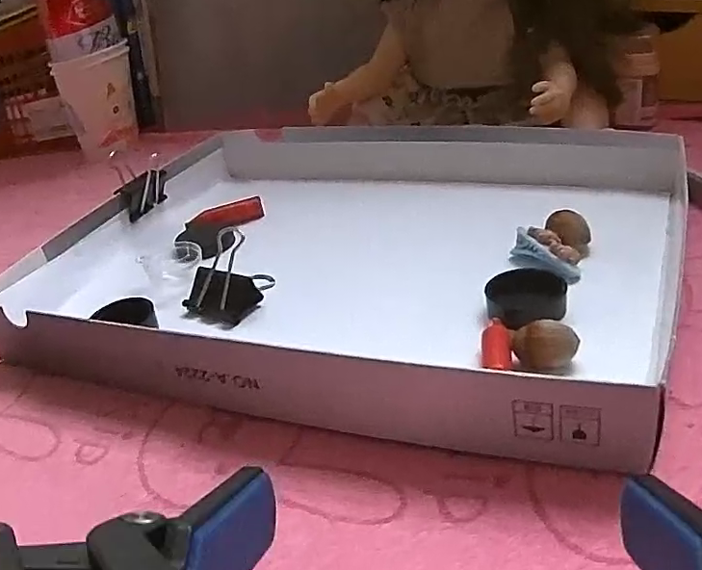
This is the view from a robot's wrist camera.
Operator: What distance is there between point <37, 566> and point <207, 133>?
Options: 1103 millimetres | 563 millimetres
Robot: 563 millimetres
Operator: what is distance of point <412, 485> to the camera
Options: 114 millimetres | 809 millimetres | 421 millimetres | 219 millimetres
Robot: 219 millimetres
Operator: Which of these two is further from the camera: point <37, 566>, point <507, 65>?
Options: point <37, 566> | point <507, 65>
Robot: point <507, 65>
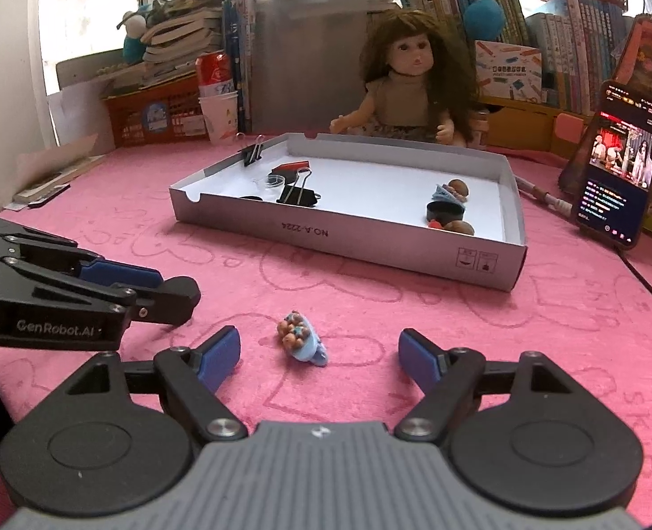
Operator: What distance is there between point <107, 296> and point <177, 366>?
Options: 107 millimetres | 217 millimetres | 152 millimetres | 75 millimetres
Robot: 75 millimetres
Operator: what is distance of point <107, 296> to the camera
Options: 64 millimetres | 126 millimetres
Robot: 126 millimetres
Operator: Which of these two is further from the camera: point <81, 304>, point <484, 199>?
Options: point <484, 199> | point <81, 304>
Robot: point <484, 199>
